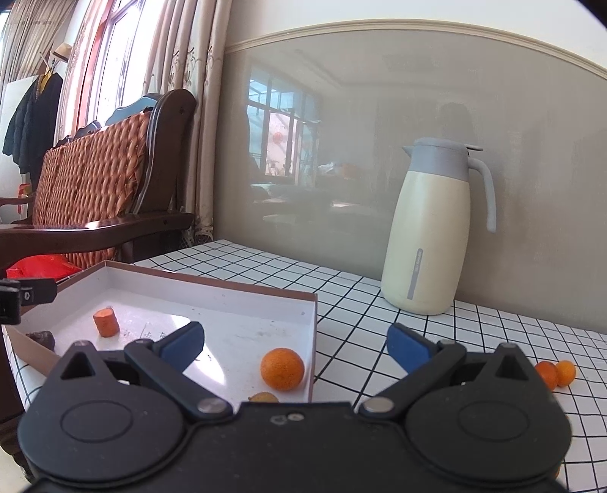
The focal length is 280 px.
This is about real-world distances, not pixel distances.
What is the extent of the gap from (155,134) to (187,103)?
132 millimetres

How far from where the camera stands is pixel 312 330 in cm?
29.0

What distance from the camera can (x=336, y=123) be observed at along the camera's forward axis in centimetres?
55.0

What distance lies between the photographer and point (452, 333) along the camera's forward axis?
0.36 m

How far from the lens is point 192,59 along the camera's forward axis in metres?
0.62

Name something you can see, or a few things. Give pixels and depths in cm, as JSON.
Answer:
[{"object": "desk", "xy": [379, 303], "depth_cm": 44.8}, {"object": "grey strip", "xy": [414, 273], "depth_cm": 39.9}]

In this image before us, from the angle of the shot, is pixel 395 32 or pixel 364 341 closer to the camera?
pixel 364 341

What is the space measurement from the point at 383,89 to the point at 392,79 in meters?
0.03

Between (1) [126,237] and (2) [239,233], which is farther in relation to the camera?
(2) [239,233]

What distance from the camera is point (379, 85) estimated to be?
1.589 feet

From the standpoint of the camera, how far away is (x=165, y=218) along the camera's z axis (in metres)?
0.62

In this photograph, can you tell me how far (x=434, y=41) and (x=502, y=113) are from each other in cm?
20.4

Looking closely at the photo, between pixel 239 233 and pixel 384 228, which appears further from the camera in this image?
pixel 239 233

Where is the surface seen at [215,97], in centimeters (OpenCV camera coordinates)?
(-21.8, -43.2, 64.8)

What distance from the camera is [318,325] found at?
14.61 inches

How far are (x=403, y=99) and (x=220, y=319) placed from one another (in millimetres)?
515

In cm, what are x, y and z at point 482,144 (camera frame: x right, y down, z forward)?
(34.7, -21.3, 41.4)

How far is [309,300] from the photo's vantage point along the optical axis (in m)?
0.35
